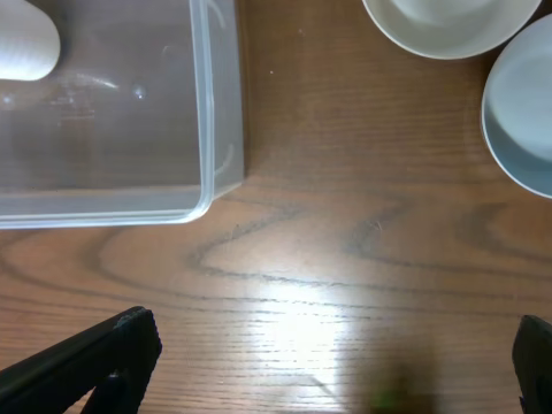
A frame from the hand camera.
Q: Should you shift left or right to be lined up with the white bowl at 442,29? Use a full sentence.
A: Aligning the TCP with the white bowl at 442,29 requires a shift to the right.
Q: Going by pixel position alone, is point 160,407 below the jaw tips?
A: Yes.
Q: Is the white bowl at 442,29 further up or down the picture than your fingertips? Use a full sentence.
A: The white bowl at 442,29 is further up in the picture.
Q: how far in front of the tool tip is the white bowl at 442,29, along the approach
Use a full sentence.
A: In the pointing direction, the distance still to close between the jaws and the white bowl at 442,29 is 0.232 m.
